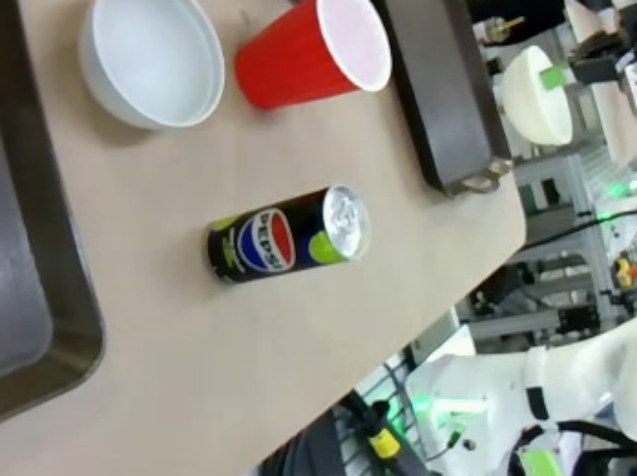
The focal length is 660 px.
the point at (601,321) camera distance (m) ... 2.84
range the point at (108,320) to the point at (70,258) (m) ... 0.06
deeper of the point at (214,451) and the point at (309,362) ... point at (309,362)
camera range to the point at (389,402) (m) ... 0.92
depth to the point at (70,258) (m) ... 0.38
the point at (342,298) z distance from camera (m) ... 0.64
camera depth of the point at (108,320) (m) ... 0.42
